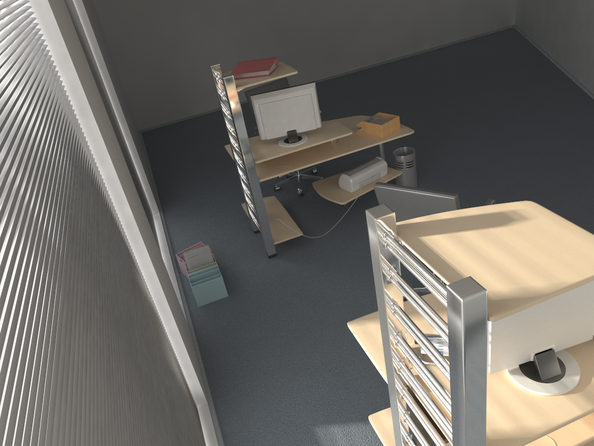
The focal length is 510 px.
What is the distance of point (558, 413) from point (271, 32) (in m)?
7.44

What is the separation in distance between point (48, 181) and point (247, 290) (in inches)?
113

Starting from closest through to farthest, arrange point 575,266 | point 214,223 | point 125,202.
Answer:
point 575,266 → point 125,202 → point 214,223

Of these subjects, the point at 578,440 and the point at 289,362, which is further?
the point at 289,362

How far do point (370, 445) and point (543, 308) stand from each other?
1.41 meters

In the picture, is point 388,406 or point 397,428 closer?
point 397,428

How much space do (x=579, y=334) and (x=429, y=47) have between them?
8.18m

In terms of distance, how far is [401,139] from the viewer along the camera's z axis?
6.03 m

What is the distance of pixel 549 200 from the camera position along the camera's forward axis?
4395 millimetres

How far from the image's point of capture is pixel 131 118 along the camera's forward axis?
22.4 feet

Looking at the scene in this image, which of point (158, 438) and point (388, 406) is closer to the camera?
point (158, 438)

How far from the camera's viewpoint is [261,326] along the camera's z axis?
367 cm

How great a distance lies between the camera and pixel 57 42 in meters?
2.02

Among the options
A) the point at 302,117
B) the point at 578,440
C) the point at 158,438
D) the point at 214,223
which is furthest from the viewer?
the point at 214,223

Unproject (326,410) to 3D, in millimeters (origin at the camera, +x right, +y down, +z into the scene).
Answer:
(172, 1076, 2960)

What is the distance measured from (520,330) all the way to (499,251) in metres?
0.37

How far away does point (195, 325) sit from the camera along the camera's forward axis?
12.5ft

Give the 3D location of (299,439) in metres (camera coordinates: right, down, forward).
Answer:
(0.01, 1.19, 2.83)

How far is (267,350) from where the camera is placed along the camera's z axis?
3.46m

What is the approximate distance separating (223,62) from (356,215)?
4.42m

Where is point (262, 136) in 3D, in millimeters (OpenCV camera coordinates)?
(-279, -700, 4155)

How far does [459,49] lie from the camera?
886 centimetres

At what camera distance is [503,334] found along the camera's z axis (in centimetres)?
173
